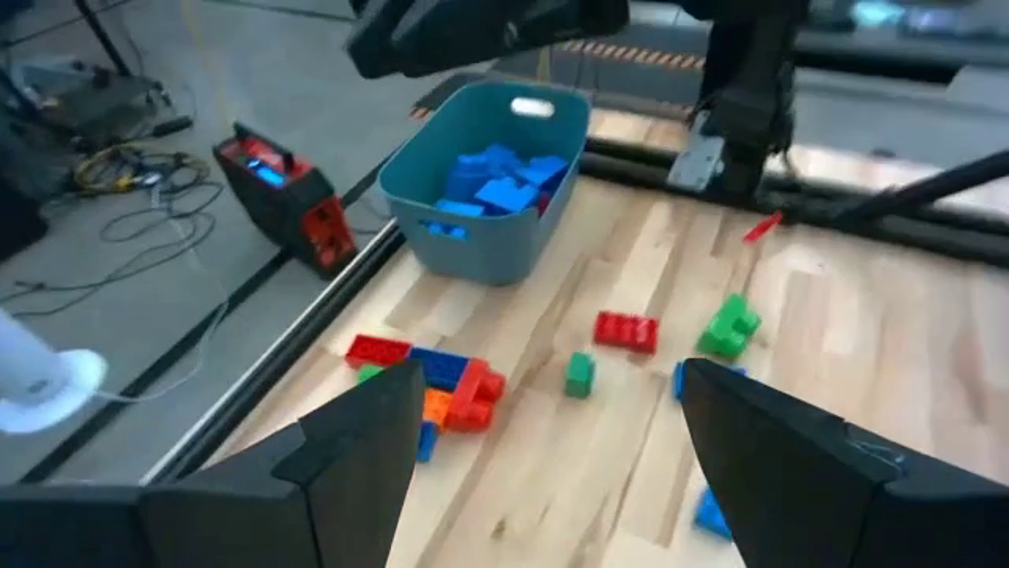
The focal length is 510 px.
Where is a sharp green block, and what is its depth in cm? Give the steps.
Pixel: (579, 376)
Edge pixels: (576, 396), (583, 354)
Size in pixels = sqrt((583 - 576)^2 + (396 - 354)^2) = 43 px
Physical size ≈ 4.0 cm
Depth = focal length * physical size / size in pixels = 510 * 4.0 / 43 = 47.4 cm
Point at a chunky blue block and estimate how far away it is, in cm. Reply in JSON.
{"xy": [510, 198], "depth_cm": 60.2}
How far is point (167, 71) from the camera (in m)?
3.177
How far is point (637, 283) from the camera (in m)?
0.586
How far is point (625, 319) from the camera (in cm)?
52.6
